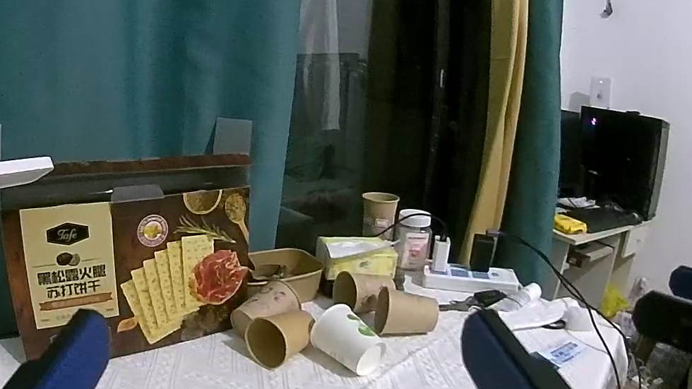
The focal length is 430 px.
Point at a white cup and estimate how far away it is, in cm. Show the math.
Location: (342, 332)
Edge pixels: (336, 360), (361, 321)
Size in the image = √((361 - 336)² + (360 - 321)²) = 46 px
Actual size ≈ 5.9 cm
Distance = focal length × actual size / size in the image = 430 × 5.9 / 46 = 55.2 cm
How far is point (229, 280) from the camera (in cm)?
59.7
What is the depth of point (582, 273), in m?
1.321
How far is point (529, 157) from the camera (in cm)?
112.2
